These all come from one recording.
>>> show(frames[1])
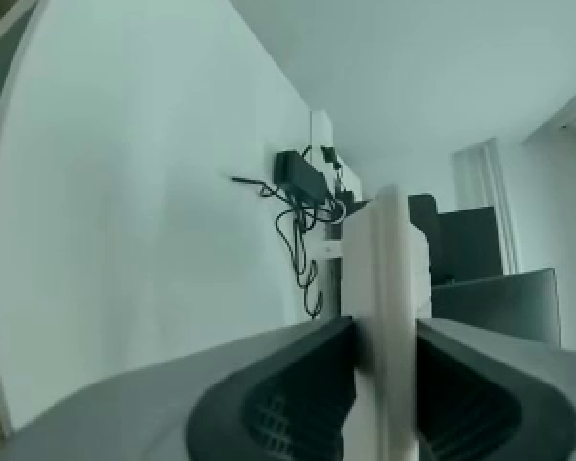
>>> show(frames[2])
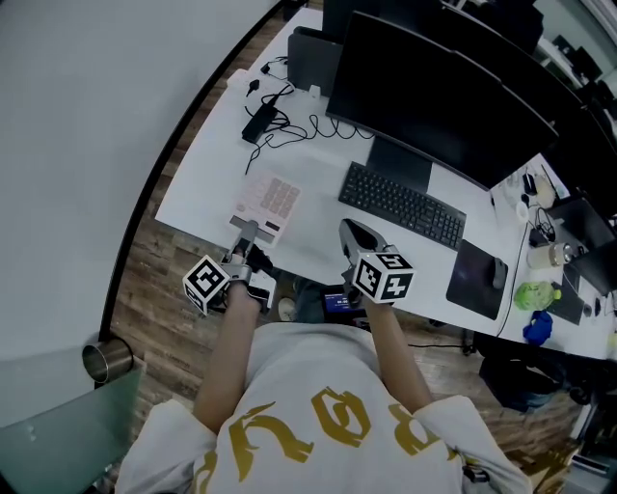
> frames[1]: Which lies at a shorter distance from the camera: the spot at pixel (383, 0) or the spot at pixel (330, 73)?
the spot at pixel (383, 0)
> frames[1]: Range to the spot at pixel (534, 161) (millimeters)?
approx. 1720 millimetres
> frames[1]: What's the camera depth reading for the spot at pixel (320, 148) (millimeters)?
approx. 499 millimetres
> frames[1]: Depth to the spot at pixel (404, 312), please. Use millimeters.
approx. 87 millimetres
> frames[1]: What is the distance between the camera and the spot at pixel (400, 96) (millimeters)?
approx. 1258 millimetres
